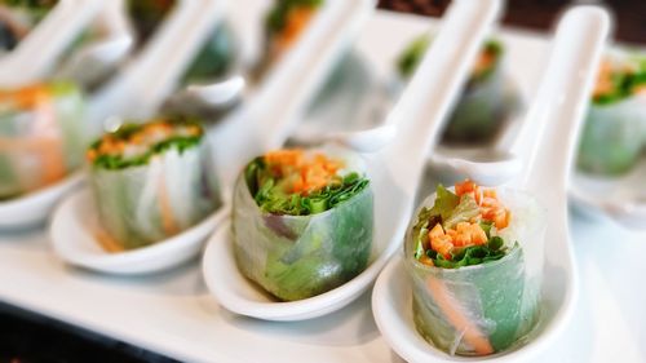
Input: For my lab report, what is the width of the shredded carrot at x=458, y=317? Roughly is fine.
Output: 4 mm
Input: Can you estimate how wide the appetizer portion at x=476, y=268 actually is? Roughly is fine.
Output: 32 mm
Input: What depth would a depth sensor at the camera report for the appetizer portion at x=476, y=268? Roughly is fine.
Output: 258 mm
